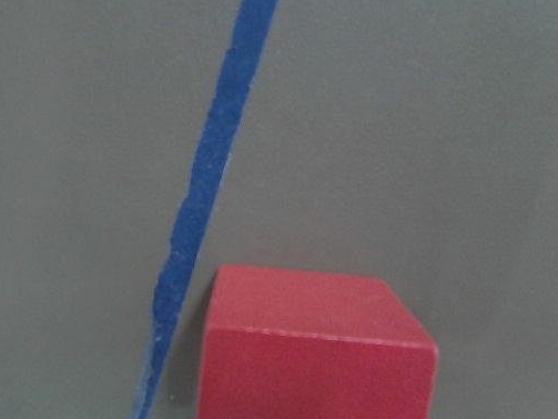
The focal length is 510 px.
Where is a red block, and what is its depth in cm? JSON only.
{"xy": [318, 365], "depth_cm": 11.6}
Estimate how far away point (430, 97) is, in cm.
15.4
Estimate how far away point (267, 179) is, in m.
0.16
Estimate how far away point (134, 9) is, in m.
0.15
